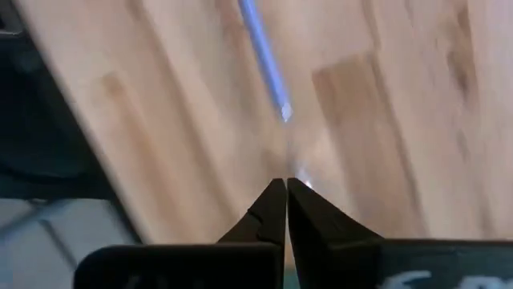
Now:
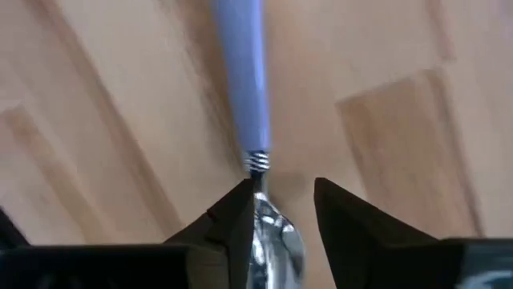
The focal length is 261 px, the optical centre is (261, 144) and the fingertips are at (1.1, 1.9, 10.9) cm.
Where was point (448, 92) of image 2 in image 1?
[380, 68]
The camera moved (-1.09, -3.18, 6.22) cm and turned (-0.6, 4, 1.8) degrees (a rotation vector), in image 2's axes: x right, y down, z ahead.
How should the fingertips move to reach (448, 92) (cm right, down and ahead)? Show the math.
Same point in image 1: (380, 68)
Lens distortion: small
With the camera's turn undone = (380, 68) rotated by (0.6, -4, -1.8) degrees = (357, 64)
Disparity in x = 357 − 448 = -91 px
Pixels from centre = 357 − 261 = 96 px
Depth = (focal length × move right − pixels from centre × move ahead) ÷ disparity = (261 × (-1.09) − 96 × 6.22) ÷ (-91) = (-284.49 − 597.12) ÷ (-91) = -881.61 ÷ (-91) = 9.7 cm
Right of the camera = (x − centre x) × depth ÷ focal length = (448 − 261) × 9.7 ÷ 261 = 6.9 cm
Down from the camera = (y − centre y) × depth ÷ focal length = (92 − 144) × 9.7 ÷ 261 = -1.9 cm
From the fingertips = (right, down, depth) − fingertips = (6.9, -1.9, 9.7) − (1.1, 1.9, 10.9) = (5.8, -3.8, -1.2) cm
Between the fingers? no
